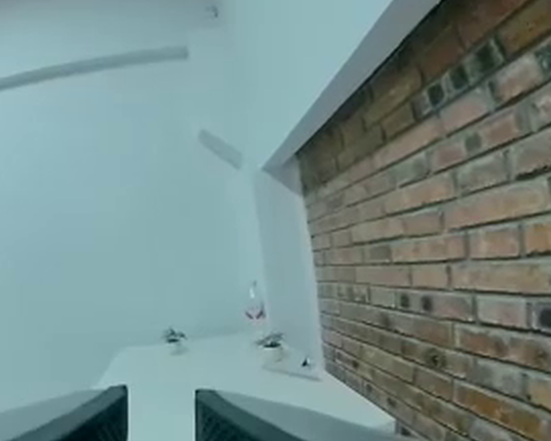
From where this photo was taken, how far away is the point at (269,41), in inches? 37.9
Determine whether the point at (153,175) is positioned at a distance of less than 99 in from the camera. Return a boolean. true
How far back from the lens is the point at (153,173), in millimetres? 1284
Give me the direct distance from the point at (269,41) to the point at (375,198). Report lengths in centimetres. 58.2
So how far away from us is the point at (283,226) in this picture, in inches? 49.8
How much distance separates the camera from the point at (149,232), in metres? 1.236
